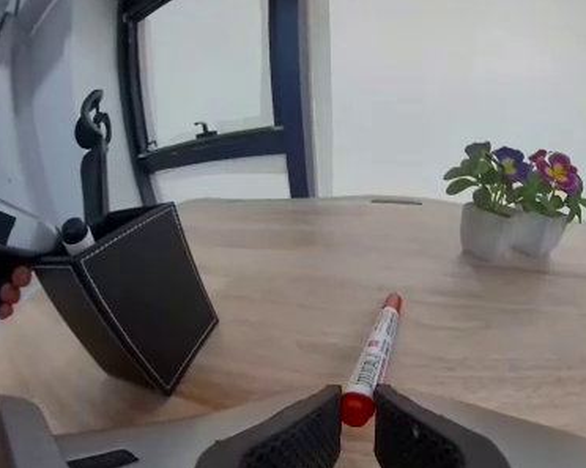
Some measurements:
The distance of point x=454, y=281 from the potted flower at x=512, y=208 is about 11 centimeters.
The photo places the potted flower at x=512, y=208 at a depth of 20 centimeters.
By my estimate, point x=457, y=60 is 60 centimeters from the camera.
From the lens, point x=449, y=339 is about 15 centimeters away.
